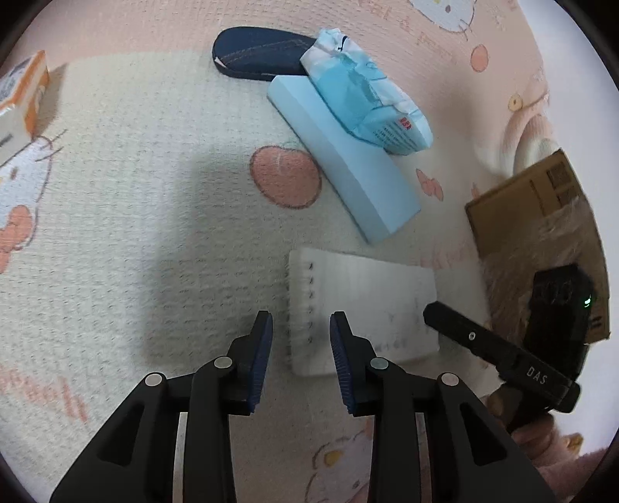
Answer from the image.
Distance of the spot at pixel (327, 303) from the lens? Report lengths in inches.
Roughly 5.8 inches
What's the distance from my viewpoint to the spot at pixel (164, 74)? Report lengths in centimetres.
Roughly 14.3 centimetres
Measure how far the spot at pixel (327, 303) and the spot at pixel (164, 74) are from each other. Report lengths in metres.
Roughly 0.246 metres
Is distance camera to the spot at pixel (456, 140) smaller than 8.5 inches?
No
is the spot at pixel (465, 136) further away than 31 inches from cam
No
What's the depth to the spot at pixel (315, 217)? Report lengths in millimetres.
Roughly 168 millimetres
